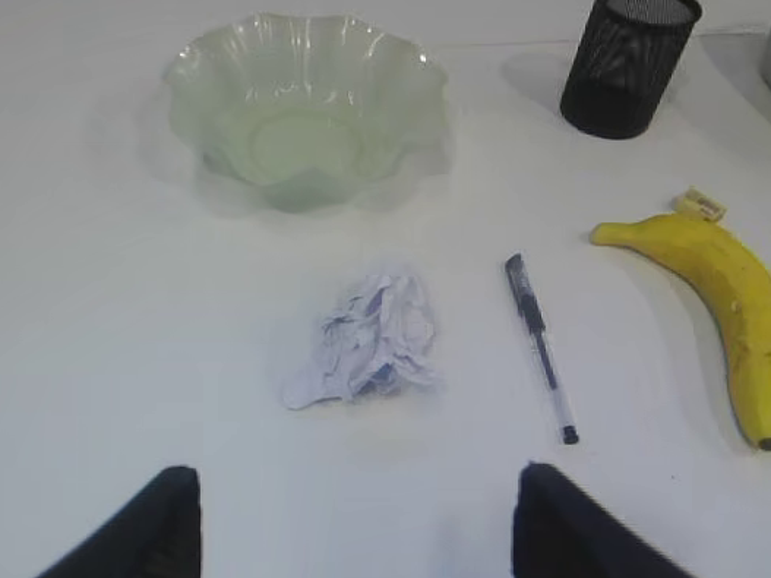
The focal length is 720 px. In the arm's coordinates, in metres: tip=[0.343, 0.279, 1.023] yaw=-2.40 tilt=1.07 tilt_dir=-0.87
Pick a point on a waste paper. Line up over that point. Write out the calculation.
Waste paper: pixel (365, 340)
Where the gripper would land: below the picture
Error right in the picture ≈ 0.027 m
Error up in the picture ≈ 0.219 m
Picture right, in the arm's axes = (cos(yaw), sin(yaw)) = (cos(-2.40), sin(-2.40)) = (-0.737, -0.675)
Picture up, in the arm's axes = (-sin(yaw), cos(yaw)) = (0.675, -0.737)
Move = error right × picture right + error up × picture up = 0.027 × (-0.737, -0.675) + 0.219 × (0.675, -0.737) = (0.128, -0.180) m
New position = tip + move = (0.343, 0.279) + (0.128, -0.180) = (0.471, 0.099) m
Distance to move = √(0.128² + (-0.180)²) = 0.221 m
Lined up before the move (within 0.02 m)? 0.221 ≥ 0.02, so no
